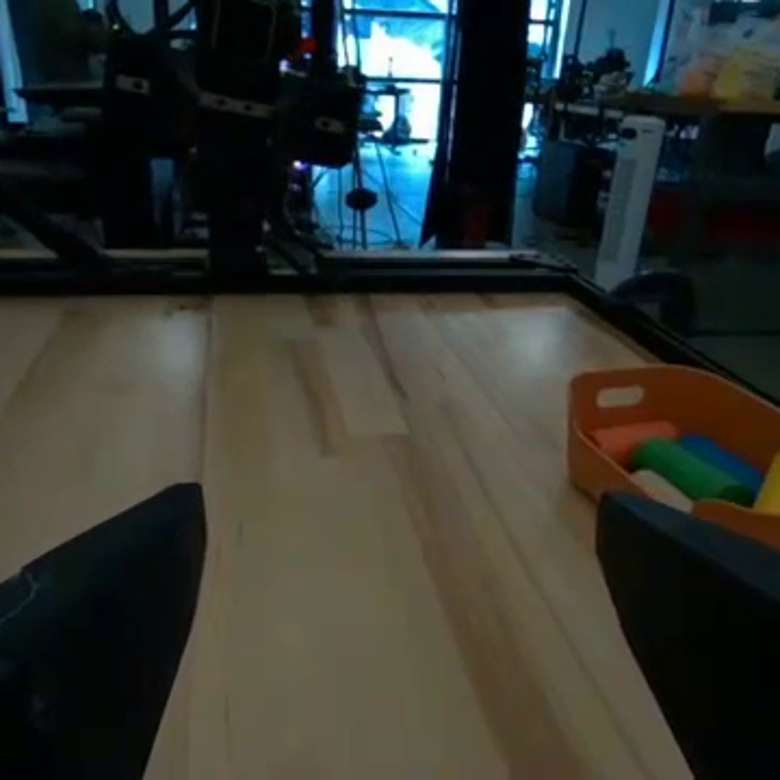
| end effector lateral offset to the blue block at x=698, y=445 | 20 centimeters to the right. |
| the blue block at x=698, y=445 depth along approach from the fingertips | 28 centimeters. |
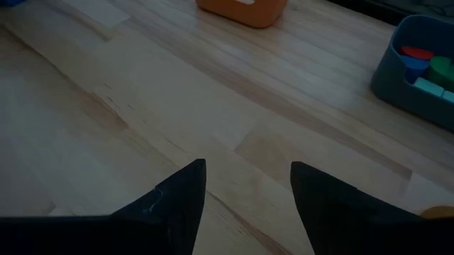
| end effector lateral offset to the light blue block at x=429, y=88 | 21 centimeters to the right. |
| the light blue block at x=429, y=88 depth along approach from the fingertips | 16 centimeters. |
